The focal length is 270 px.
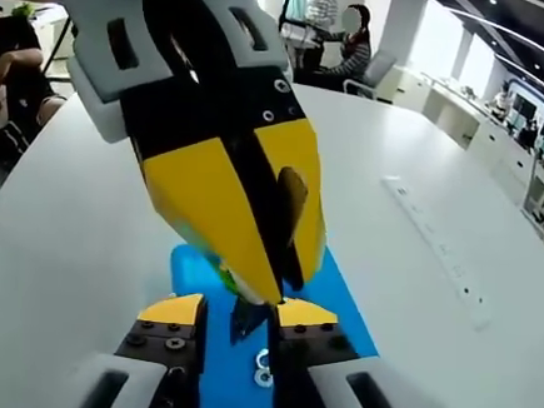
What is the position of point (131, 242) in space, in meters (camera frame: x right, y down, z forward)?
(-0.130, 0.039, 0.222)

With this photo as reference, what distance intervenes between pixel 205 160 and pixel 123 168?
0.282m

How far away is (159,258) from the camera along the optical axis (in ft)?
0.723

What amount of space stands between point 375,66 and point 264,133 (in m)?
2.214

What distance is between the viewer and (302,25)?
1510 millimetres

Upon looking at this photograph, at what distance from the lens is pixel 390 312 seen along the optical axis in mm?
237

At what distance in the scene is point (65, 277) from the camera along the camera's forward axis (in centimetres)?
17.1

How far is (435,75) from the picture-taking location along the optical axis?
3.836 m

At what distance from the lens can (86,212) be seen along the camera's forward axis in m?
0.228

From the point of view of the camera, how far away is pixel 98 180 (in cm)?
26.2

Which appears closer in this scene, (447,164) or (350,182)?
(350,182)

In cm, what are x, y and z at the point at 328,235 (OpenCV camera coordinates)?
(6.5, 3.7, 29.8)

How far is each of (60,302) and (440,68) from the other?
5.592 meters

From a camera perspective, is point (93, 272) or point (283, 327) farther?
point (93, 272)

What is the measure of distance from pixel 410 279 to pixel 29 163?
0.511 metres

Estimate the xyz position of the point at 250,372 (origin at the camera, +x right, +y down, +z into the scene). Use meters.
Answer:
(-0.012, 0.126, 0.168)

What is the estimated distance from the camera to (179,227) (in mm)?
68

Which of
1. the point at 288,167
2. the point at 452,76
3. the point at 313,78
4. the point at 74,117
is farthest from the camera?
the point at 452,76

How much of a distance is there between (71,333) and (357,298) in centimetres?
25.4

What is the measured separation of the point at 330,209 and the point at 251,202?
0.275m

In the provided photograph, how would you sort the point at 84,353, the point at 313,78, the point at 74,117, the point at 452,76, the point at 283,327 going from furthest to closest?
the point at 452,76 → the point at 313,78 → the point at 74,117 → the point at 84,353 → the point at 283,327

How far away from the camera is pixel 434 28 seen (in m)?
3.230

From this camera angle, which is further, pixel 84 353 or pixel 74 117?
pixel 74 117
